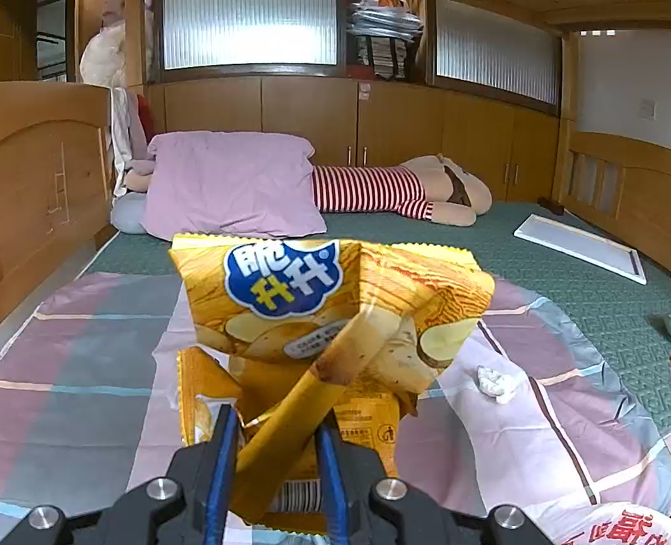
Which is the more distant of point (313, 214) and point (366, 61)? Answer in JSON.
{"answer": "point (366, 61)"}
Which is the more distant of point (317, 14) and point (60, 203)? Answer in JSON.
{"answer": "point (317, 14)"}
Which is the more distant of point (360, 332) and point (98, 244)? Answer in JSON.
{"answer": "point (98, 244)"}
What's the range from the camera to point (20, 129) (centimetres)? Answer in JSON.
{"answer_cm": 54.7}
